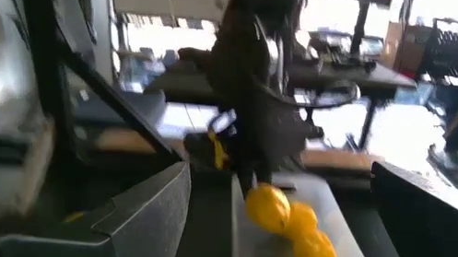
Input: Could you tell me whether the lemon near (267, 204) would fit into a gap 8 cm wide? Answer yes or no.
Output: yes
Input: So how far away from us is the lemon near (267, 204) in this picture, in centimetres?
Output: 37.3 cm
